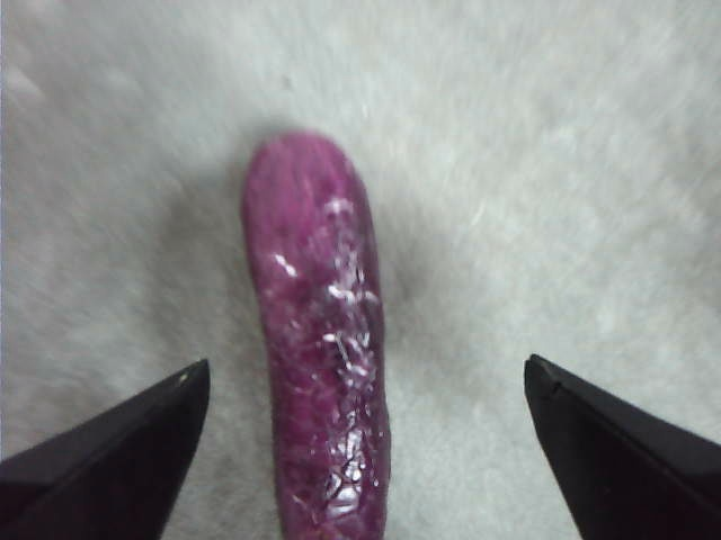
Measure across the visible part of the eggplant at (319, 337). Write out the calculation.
Real size ≈ 3.5 cm
Edge pixels: (266, 344), (384, 330)
Size in the image = √((384 - 266)² + (344 - 330)²) = 119 px
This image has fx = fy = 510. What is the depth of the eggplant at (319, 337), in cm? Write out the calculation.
Depth = focal length × real size / size in the image = 510 × 3.5 / 119 = 15.0 cm
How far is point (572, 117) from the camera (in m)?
0.195
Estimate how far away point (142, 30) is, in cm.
18.6
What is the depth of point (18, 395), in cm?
16.6
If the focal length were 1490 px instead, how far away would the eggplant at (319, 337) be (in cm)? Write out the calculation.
Depth = focal length × real size / size in the image = 1490 × 3.5 / 119 = 43.8 cm
